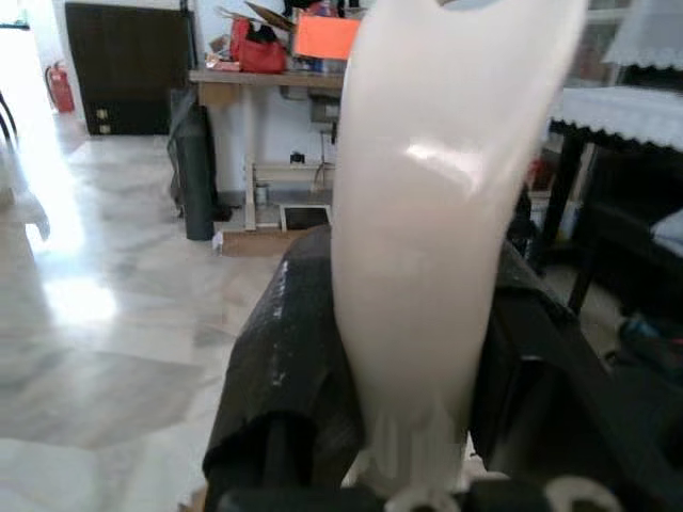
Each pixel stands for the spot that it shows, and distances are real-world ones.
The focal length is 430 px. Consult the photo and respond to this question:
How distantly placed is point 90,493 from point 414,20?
3.513 feet

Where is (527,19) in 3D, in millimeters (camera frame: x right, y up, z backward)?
(32, 40, -74)

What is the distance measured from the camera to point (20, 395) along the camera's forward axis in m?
1.040

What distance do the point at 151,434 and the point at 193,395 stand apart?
0.443 ft

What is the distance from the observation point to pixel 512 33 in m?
0.076

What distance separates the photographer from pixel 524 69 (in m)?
0.078

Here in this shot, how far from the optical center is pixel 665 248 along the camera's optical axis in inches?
43.32

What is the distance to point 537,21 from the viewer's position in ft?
0.245

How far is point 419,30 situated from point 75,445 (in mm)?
1142

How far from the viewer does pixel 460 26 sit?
0.078 metres

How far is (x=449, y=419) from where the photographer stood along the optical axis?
6.7 centimetres

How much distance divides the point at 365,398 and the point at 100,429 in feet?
3.697

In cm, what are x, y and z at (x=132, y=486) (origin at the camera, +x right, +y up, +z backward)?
(-42.5, -47.9, -87.3)

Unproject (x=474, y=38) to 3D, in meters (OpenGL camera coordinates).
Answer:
(0.024, 0.038, -0.078)

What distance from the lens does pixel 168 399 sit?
106.1cm

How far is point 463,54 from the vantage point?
79 millimetres

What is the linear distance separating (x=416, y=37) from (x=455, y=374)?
6.0cm

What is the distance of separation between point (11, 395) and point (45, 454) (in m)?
0.223
